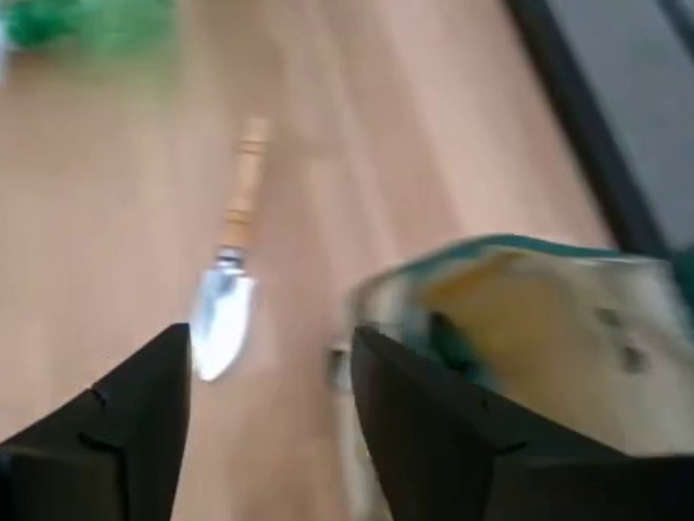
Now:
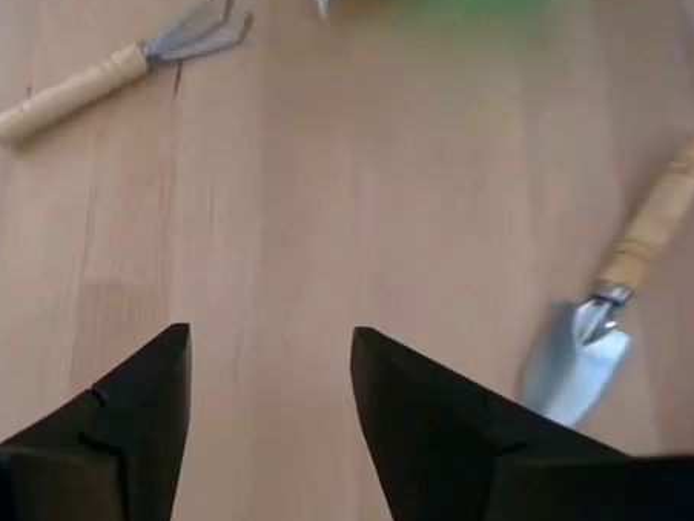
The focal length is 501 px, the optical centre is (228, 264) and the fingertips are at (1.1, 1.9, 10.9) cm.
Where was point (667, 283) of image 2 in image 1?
[271, 238]
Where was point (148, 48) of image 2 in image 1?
out of view
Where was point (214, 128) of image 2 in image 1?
out of view
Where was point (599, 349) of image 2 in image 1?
[235, 296]
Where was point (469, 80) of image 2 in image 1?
[119, 112]
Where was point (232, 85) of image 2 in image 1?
out of view
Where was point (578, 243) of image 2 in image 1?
[204, 222]
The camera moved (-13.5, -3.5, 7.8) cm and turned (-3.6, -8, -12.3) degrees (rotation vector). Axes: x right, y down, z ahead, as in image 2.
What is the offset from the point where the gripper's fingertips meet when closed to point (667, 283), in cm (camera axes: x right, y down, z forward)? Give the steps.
In image 1: (271, 238)
Lens distortion: small
Corrected for the turn = (271, 238) rotated by (3.6, 8, 12.3) degrees = (351, 223)
Parallax in x = 351 - 667 = -316 px
Pixels from centre = 351 - 228 = 123 px
Depth = (focal length * move right - pixels from centre * move ahead) / parallax = (501 * (-13.5) - 123 * 7.8) / (-316) = (-6763.5 - 959.4) / (-316) = -7722.9 / (-316) = 24.4 cm
Right of the camera ~ 21.7 cm
Down from the camera ~ 0.9 cm
From the fingertips = (right, down, depth) - fingertips = (21.7, 0.9, 24.4) - (1.1, 1.9, 10.9) = (20.6, -1.0, 13.5) cm
Would the fingertips close on that exact spot? no
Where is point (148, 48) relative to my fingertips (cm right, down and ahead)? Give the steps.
In image 1: out of view, so can't triangulate
Estimated depth ~ 28.4 cm
Right of the camera = (x - centre x) * depth / focal length = (148 - 228) * 28.4 / 501 = -4.5 cm
Down from the camera = (y - centre y) * depth / focal length = (48 - 264) * 28.4 / 501 = -12.2 cm
From the fingertips = (right, down, depth) - fingertips = (-4.5, -12.2, 28.4) - (1.1, 1.9, 10.9) = (-5.6, -14.1, 17.5) cm
Would the fingertips close on that exact spot? no
